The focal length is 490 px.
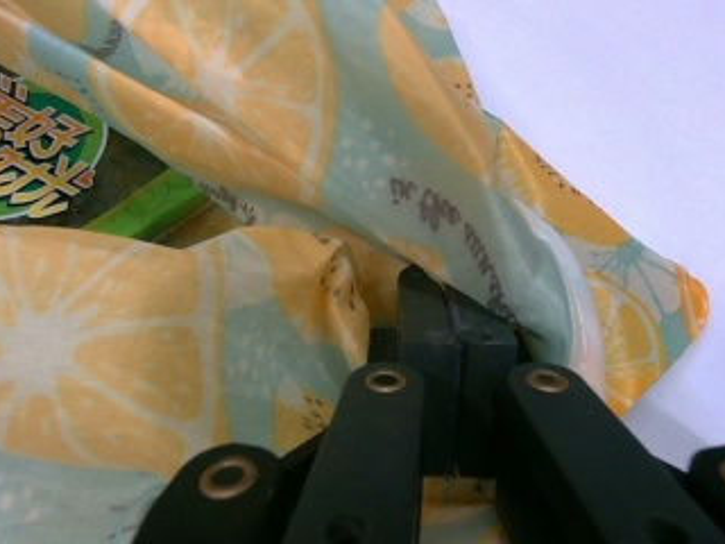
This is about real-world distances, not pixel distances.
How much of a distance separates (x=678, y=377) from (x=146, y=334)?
13.6 centimetres

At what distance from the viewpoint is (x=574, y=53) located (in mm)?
179

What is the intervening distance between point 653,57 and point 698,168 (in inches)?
1.99

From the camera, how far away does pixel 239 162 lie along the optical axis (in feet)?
0.33

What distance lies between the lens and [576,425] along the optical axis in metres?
0.06

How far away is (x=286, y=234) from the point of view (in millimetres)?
107

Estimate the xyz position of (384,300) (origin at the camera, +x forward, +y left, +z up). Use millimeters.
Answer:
(105, -5, -6)

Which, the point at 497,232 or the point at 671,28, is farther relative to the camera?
the point at 671,28

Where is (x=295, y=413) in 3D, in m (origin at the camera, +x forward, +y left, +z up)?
(0.097, 0.013, -0.028)

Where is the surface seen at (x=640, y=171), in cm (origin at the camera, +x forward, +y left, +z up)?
(15.8, -9.3, 3.4)

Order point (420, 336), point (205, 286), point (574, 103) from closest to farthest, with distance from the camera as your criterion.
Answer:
point (420, 336) < point (205, 286) < point (574, 103)

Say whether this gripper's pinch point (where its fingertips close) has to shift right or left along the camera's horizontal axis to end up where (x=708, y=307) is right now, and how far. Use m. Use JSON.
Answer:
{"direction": "right", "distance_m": 0.083}

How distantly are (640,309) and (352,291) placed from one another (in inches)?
2.56

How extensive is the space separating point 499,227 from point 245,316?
54 millimetres

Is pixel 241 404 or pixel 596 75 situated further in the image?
pixel 596 75

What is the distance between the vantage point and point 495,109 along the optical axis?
16.9cm

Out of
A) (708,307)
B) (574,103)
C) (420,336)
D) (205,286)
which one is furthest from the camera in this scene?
(574,103)

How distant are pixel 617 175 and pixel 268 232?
0.12 m

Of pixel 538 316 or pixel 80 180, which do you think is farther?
pixel 80 180

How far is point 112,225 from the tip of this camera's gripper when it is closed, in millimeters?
81

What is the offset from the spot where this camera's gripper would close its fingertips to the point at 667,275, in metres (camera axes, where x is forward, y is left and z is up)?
(0.003, -0.058, 0.006)

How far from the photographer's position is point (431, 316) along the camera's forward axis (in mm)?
85

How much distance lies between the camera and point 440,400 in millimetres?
79

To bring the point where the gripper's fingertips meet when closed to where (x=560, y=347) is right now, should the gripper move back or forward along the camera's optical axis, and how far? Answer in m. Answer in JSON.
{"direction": "back", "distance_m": 0.028}

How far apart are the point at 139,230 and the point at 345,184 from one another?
0.06 m

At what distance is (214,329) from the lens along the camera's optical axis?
0.10 metres

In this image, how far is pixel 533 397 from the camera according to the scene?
0.07 metres
